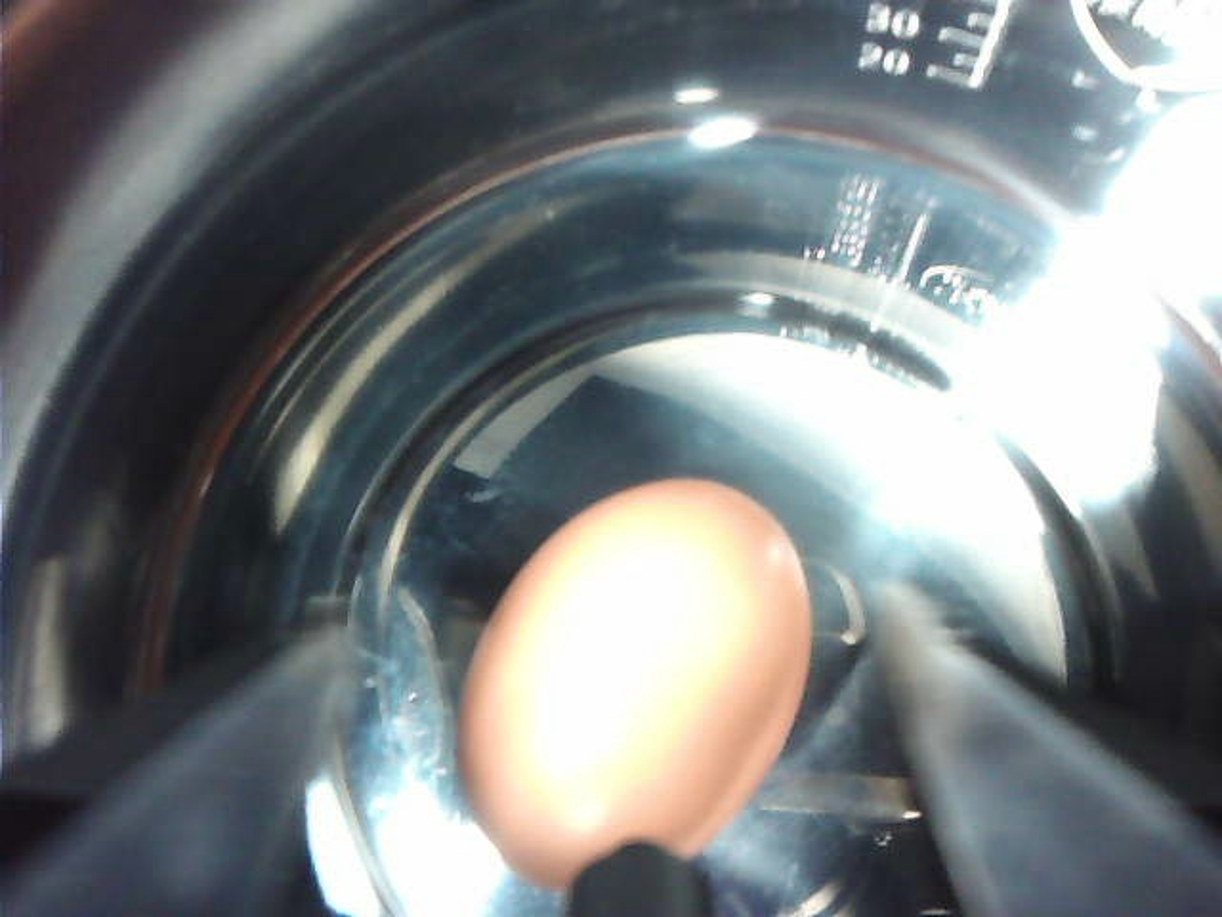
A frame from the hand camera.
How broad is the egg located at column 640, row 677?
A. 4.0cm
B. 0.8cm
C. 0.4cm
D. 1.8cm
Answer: A. 4.0cm
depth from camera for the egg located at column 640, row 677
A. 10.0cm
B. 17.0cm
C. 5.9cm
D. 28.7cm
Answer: A. 10.0cm
